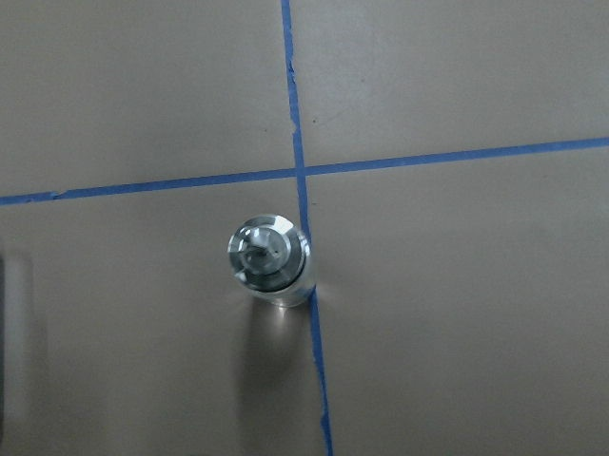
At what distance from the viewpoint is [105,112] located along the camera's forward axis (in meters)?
0.495

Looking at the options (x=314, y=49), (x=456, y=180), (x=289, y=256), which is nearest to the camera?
(x=289, y=256)

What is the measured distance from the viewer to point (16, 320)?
44.5 centimetres

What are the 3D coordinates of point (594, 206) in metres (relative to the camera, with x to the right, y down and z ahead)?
(0.307, -0.021, 0.467)

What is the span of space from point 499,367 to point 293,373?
0.664ft

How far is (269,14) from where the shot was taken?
520 millimetres

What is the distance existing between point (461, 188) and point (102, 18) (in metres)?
0.461

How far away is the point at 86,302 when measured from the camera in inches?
17.67

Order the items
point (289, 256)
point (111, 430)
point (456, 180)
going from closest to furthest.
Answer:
point (289, 256), point (111, 430), point (456, 180)

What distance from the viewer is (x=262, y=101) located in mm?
496

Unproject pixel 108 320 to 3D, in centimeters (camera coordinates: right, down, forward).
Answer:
(-20.0, 9.5, 44.5)

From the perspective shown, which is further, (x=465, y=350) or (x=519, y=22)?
(x=519, y=22)

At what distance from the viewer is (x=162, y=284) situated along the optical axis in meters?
0.452

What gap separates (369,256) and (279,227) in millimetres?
187

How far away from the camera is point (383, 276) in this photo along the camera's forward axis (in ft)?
1.484

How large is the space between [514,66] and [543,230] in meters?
0.193

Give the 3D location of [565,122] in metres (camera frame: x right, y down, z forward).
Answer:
(0.289, -0.116, 0.488)

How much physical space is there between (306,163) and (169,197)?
15.2 cm

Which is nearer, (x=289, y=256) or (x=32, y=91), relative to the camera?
(x=289, y=256)

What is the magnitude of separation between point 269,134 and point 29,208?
27.1cm

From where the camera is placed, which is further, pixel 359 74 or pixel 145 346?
pixel 359 74

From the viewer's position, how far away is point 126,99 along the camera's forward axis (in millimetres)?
498

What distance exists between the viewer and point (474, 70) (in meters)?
0.503
